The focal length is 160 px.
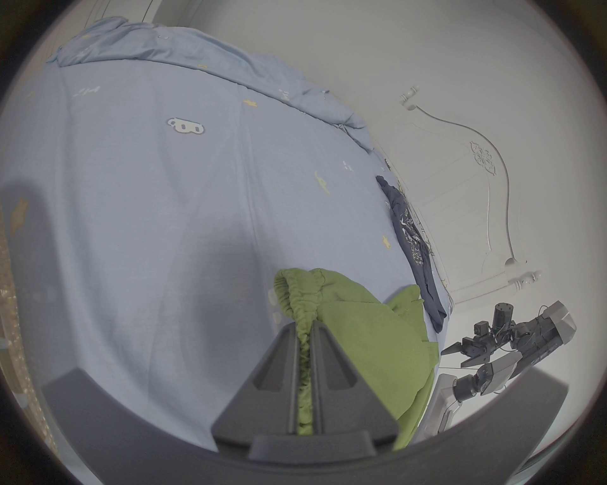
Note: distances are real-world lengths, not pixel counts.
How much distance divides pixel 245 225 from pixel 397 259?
0.39 metres

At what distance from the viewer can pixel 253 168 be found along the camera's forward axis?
0.20 metres

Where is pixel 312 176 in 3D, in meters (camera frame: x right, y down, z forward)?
(0.015, -0.122, 0.291)

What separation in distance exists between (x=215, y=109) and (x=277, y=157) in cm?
14.1

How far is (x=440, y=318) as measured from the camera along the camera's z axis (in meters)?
0.41

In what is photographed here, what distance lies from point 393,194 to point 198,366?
717 millimetres

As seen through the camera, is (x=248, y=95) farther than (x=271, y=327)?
Yes

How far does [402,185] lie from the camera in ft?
3.07

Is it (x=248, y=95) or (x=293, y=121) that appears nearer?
(x=248, y=95)

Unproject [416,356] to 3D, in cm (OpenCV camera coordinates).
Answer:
(13.8, 14.0, 15.0)

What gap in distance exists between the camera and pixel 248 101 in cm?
27.7

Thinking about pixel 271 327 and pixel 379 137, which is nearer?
pixel 271 327

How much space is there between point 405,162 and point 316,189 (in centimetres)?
99.2

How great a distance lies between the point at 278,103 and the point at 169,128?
1.149 ft

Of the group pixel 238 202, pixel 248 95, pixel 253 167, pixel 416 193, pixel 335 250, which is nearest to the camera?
pixel 238 202

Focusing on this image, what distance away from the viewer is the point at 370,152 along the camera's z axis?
77.5 cm

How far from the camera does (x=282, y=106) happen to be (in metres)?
0.38

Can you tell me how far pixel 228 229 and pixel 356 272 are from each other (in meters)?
0.20

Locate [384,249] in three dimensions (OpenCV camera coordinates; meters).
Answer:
(0.190, 0.017, 0.363)

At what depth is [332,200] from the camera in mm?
298

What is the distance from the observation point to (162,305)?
9.0 cm

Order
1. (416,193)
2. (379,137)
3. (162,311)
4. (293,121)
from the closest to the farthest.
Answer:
(162,311) < (293,121) < (416,193) < (379,137)

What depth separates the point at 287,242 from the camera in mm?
189
